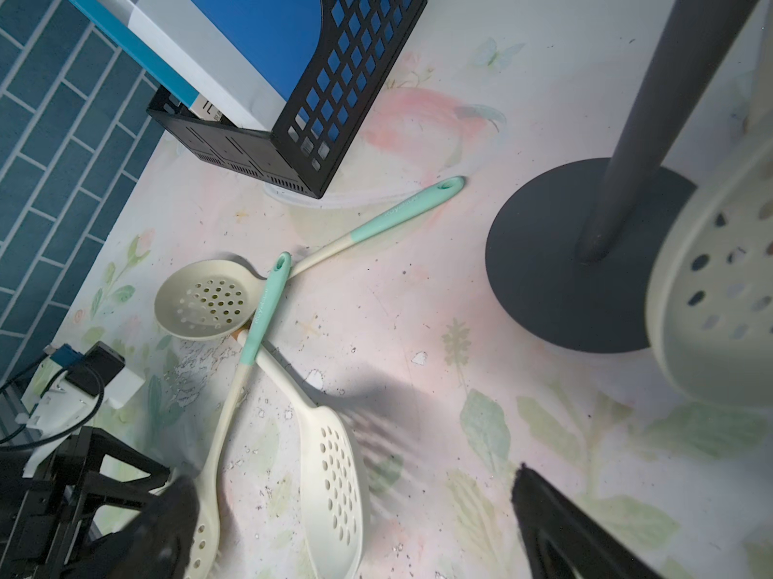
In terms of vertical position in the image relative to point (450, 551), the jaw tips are further up.
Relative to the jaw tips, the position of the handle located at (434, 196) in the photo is higher.
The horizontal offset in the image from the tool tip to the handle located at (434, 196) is 3.0 inches right.
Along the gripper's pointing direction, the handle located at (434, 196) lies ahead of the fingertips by 9.5 inches.
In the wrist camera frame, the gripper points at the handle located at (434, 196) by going up.
